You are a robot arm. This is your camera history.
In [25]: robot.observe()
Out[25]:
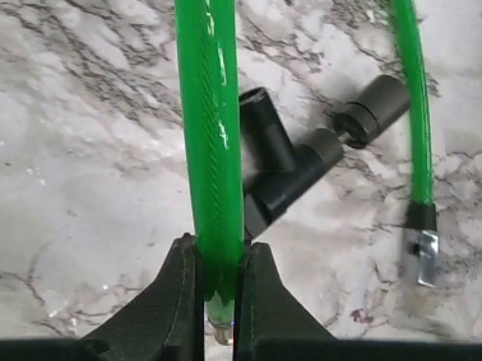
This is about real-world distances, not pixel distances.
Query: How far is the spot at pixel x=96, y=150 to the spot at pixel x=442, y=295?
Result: 30.4cm.
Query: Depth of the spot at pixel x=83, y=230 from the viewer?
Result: 22.1cm.
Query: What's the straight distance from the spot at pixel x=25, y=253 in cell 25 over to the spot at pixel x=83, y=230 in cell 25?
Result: 2.5cm.
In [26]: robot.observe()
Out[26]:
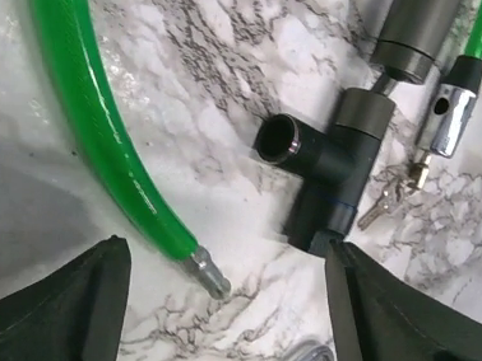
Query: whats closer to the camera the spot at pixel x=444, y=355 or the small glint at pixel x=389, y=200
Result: The spot at pixel x=444, y=355.
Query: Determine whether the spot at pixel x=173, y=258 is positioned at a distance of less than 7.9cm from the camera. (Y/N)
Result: N.
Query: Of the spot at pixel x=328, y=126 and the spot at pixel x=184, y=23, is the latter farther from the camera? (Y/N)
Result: N.
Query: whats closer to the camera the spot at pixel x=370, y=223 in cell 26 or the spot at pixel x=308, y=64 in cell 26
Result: The spot at pixel x=308, y=64 in cell 26.
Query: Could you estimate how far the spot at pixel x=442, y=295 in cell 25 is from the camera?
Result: 39.6cm.
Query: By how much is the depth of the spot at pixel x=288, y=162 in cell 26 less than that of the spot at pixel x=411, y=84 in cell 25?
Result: 15.1cm.
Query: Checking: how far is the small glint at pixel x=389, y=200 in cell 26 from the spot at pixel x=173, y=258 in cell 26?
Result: 16.6cm.
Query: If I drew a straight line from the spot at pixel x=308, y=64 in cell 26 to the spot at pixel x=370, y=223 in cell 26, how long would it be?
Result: 11.6cm.
